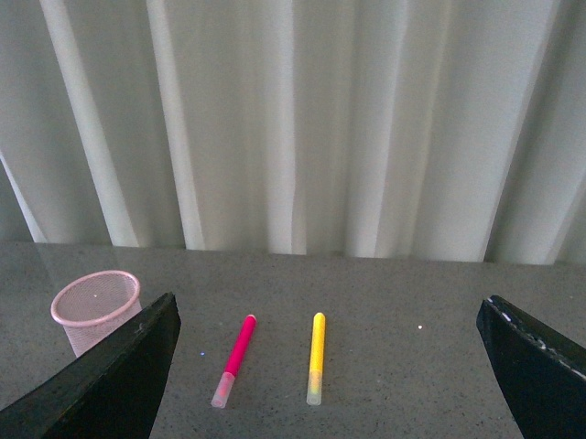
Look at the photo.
Let me know the depth of the surface at (59, 220).
Answer:
0.701 meters
For my depth test, please say which of the surface at (169, 317) and the surface at (112, 297) is the farther object.
Answer:
the surface at (112, 297)
The surface at (2, 277) is less than 0.37 meters from camera, true? Return a boolean.
Answer:
false
